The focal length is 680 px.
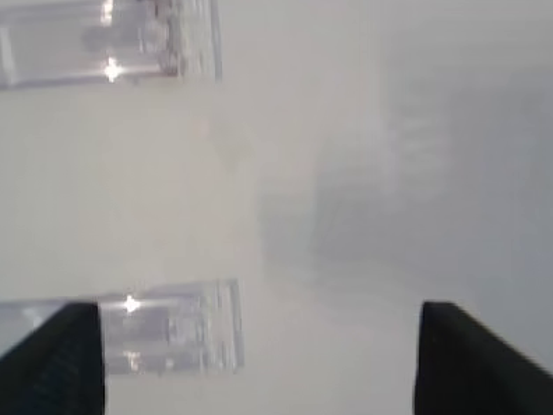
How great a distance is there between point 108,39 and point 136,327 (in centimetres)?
12.6

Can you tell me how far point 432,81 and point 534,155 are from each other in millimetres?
53

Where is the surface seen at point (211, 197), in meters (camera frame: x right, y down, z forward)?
(-0.028, -0.004, 0.296)

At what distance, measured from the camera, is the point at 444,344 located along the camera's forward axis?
0.343 ft

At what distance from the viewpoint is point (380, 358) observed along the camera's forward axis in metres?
0.300

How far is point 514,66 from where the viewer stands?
288 millimetres

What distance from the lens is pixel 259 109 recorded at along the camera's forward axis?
0.292 metres

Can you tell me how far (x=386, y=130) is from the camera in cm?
29.2

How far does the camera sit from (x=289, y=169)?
0.294 meters

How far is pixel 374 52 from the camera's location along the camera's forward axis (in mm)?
289

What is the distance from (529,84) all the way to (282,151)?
0.107 meters

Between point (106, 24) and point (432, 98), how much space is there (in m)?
0.142

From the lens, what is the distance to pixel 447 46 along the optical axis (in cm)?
28.8

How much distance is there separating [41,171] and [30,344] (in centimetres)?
21.1

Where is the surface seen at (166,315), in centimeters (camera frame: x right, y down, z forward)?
(-4.9, 4.8, 30.0)

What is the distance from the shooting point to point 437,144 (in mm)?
292

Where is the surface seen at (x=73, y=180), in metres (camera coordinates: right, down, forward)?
(-0.089, -0.012, 0.296)

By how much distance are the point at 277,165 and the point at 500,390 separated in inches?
8.34
